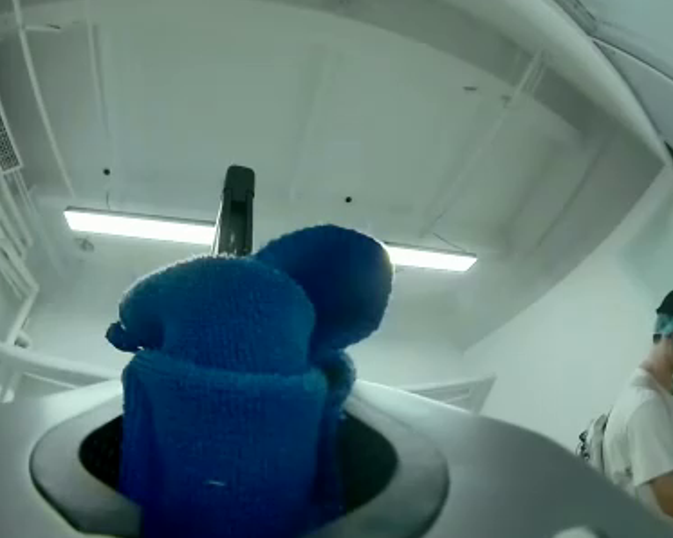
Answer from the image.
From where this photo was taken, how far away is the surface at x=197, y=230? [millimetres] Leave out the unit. 1509
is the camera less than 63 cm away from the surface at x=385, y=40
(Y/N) N.
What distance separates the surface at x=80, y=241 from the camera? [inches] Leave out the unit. 59.8
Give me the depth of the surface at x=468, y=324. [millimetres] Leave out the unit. 3222
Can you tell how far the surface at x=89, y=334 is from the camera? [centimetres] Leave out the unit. 175.7
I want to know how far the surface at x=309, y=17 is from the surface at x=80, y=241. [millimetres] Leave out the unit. 2364
